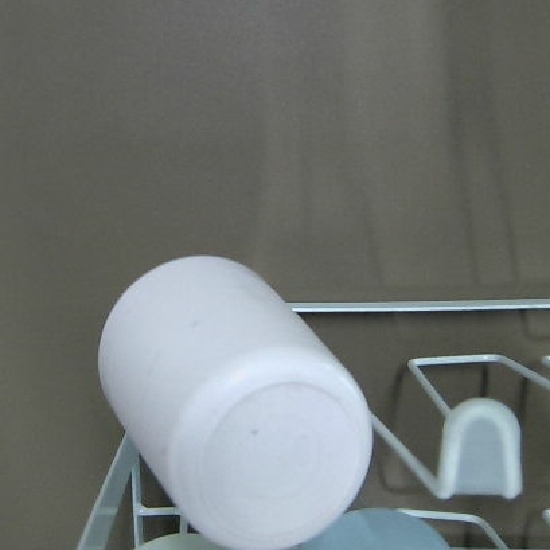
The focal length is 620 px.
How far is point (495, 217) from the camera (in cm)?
30.5
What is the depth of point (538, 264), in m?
0.305
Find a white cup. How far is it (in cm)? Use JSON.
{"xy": [237, 405], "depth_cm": 15.7}
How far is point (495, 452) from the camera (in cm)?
15.7
